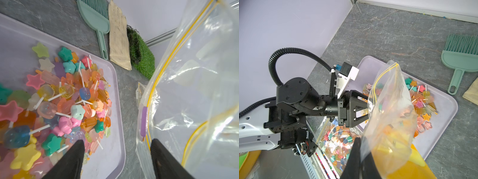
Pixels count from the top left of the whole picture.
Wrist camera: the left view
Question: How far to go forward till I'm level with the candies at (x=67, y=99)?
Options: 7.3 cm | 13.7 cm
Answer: 7.3 cm

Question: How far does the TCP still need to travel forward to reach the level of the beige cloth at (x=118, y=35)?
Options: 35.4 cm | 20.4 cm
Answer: 35.4 cm

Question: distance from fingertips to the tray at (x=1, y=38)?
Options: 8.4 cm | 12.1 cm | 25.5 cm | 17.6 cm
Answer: 17.6 cm

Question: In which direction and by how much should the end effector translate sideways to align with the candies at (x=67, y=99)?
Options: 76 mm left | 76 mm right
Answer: 76 mm left

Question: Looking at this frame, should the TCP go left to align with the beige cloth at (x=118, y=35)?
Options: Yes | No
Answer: No

